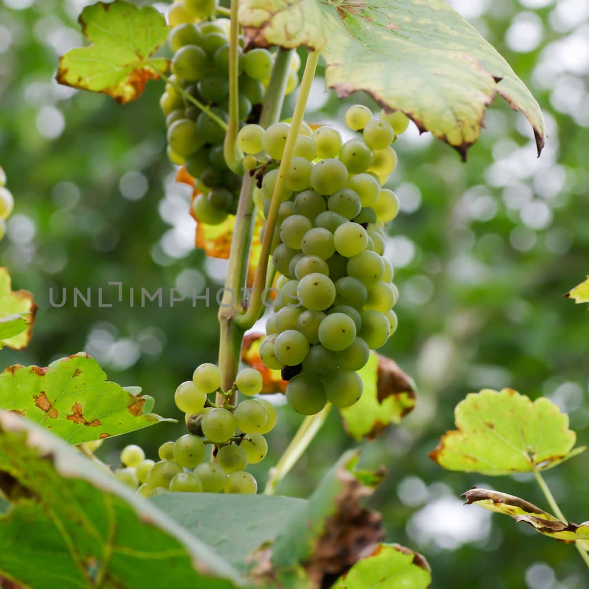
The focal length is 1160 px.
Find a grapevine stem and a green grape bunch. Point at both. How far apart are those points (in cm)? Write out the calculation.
Grapevine stem: pixel (278, 194), depth: about 45.8 cm
Green grape bunch: pixel (327, 252), depth: about 46.1 cm
Gap in the image plane: about 3.0 cm
Depth gap = 46.1 - 45.8 = 0.3 cm
Distance = sqrt(gap in the image plane^2 + depth gap^2) = sqrt(3.0^2 + 0.3^2) = 3.0 cm
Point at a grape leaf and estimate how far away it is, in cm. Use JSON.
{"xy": [66, 399], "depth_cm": 45.9}
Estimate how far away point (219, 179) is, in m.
0.552
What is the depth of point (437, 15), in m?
0.464
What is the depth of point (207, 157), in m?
0.561
